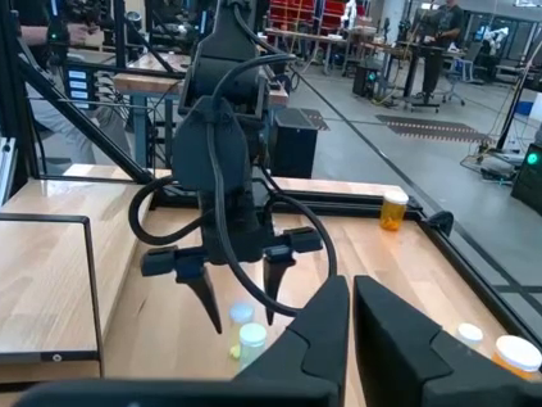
How far left or right, up or down, and forward or back must the fingertips move to reach the white cap at (518, 352)? Answer in millimeters. 212 millimeters to the right, 217 millimeters down and 263 millimeters forward to reach the white cap at (518, 352).
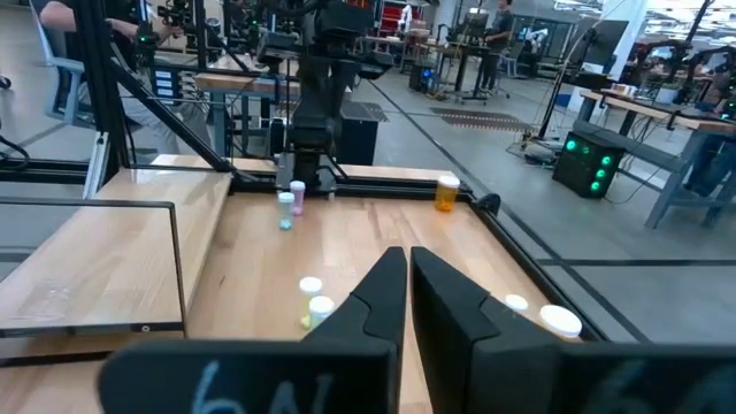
How far left or right, up or down, and forward or back must the fingertips move to reach the white cap at (560, 320)? Answer in millimeters. 214 millimeters to the right, 223 millimeters down and 261 millimeters forward to reach the white cap at (560, 320).
